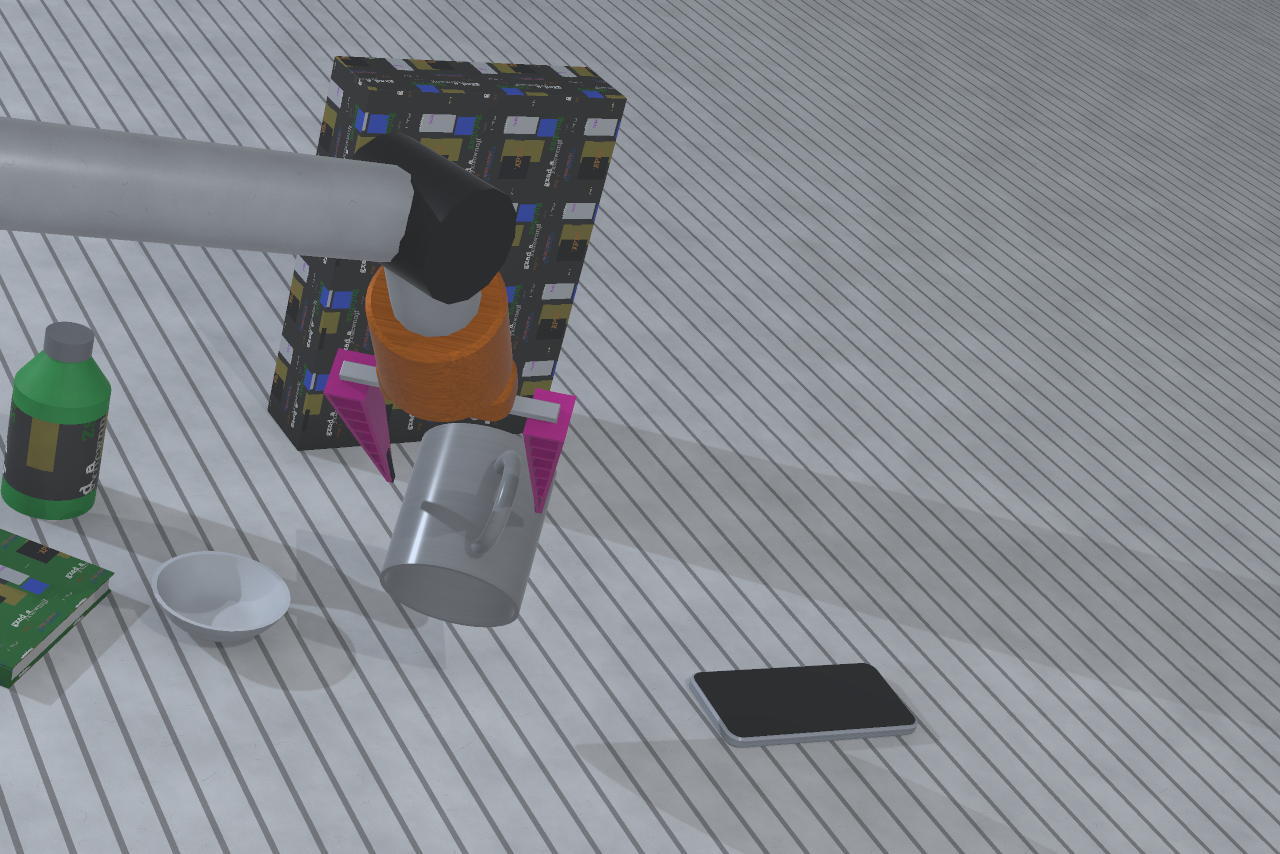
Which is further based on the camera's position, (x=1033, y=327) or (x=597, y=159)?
(x=1033, y=327)

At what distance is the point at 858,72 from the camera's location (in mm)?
2647

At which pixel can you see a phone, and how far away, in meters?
[801, 704], 1.319 meters

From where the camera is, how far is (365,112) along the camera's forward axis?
4.363ft

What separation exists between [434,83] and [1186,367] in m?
0.98

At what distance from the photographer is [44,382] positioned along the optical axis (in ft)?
4.13

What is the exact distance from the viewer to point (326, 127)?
137.9cm

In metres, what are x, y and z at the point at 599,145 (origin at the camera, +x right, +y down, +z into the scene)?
(-0.029, -0.203, 1.448)

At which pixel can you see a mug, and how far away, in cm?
[465, 528], 116.0 cm

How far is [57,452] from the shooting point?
4.184 ft

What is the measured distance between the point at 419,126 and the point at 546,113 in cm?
9.9

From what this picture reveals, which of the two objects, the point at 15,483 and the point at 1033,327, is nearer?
the point at 15,483

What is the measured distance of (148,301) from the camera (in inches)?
62.72

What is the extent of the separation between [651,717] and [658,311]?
61.8 cm

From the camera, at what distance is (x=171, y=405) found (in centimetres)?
146.3

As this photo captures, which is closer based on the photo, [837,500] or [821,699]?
[821,699]

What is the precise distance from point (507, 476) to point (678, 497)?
0.41 meters

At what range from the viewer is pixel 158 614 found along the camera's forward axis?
124.1cm

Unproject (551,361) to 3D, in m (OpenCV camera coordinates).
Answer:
(-0.068, -0.050, 1.535)
